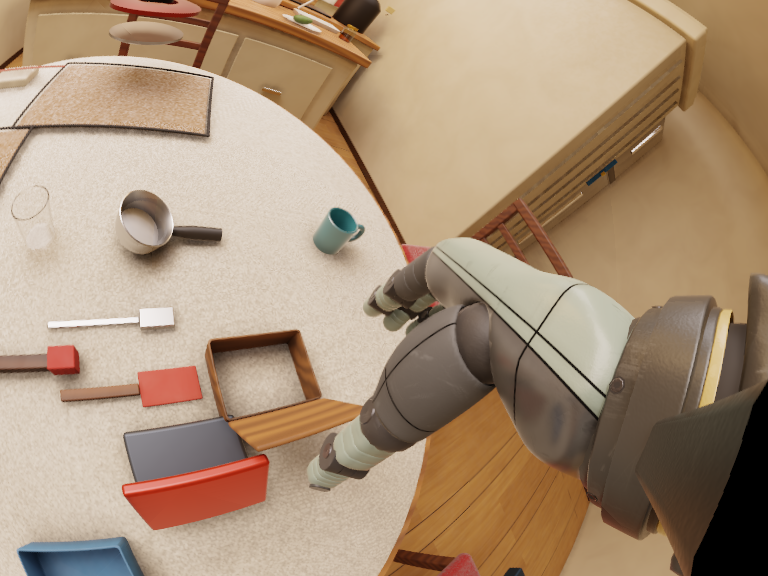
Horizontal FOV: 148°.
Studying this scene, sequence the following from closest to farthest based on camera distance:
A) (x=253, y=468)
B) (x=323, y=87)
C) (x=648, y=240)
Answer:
(x=253, y=468) → (x=323, y=87) → (x=648, y=240)

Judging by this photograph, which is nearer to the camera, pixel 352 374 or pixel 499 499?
pixel 352 374

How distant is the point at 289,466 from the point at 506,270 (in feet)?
1.195

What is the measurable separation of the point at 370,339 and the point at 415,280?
0.366 meters

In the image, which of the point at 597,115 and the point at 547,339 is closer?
the point at 547,339

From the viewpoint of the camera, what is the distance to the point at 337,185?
0.721m

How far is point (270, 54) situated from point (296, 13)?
593mm

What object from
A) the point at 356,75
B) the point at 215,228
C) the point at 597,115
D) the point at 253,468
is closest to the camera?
the point at 253,468

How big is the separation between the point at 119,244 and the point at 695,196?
10.805 feet

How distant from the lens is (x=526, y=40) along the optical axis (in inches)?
50.09

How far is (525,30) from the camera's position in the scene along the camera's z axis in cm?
125.6

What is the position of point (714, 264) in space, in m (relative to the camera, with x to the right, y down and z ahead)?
(2.737, -0.195, 1.334)

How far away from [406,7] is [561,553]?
504.5cm

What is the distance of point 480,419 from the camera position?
1.702 metres

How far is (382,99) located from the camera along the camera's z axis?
2.220m

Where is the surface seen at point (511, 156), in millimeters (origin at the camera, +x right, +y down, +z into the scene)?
(738, -762, 1492)

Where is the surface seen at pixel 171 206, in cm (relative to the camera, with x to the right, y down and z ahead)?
(-35.7, -13.7, 39.6)

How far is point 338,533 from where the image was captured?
29.7 cm

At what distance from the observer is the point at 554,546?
1.411 meters

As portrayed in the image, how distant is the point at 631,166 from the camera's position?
1.833 metres

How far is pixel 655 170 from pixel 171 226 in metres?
3.135

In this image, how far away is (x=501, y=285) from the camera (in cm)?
8.9

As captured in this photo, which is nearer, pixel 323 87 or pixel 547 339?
pixel 547 339
